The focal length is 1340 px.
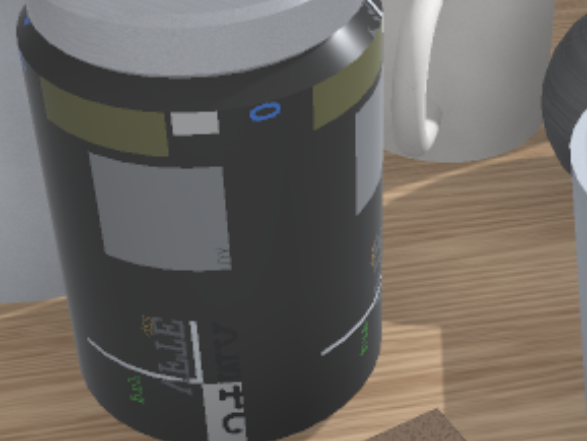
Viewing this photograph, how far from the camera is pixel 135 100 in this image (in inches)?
10.90

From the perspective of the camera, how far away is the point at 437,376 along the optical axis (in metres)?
0.363

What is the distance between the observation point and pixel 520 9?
0.410 metres

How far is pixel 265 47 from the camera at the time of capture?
0.273m

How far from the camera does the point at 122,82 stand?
0.278 meters

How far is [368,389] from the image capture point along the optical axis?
0.360m

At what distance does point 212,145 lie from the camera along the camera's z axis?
280 mm
